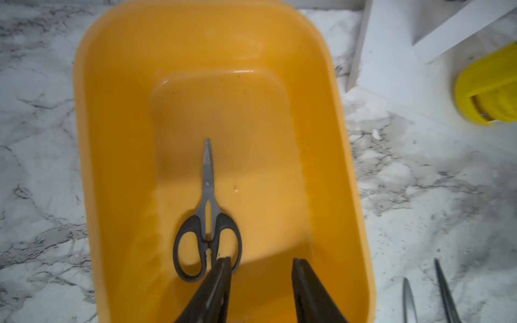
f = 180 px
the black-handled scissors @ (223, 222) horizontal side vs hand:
Left
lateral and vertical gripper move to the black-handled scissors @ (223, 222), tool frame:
3.4cm left, 3.5cm down
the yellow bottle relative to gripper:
23.2cm right, 6.2cm up, 14.6cm forward
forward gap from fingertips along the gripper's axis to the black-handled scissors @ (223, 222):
6.6cm
